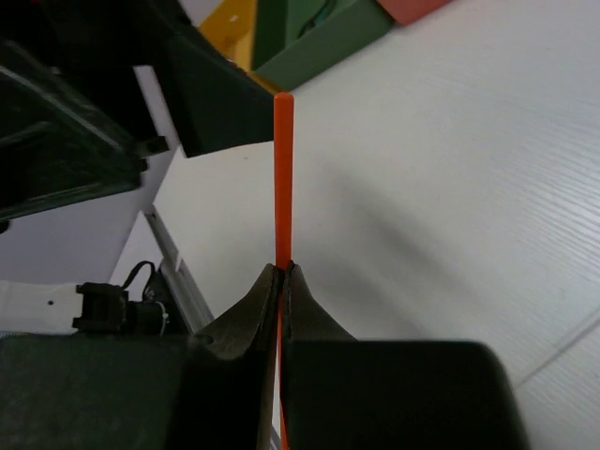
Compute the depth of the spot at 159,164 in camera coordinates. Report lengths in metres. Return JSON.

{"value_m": 0.775}

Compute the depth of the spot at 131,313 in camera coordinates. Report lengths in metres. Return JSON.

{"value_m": 0.553}

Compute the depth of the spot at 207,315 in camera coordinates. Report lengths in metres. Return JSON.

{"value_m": 0.535}

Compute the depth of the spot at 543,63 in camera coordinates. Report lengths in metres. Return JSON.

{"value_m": 0.278}

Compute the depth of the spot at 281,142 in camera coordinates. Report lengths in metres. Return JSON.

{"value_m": 0.126}

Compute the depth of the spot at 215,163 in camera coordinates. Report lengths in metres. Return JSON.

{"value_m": 0.618}

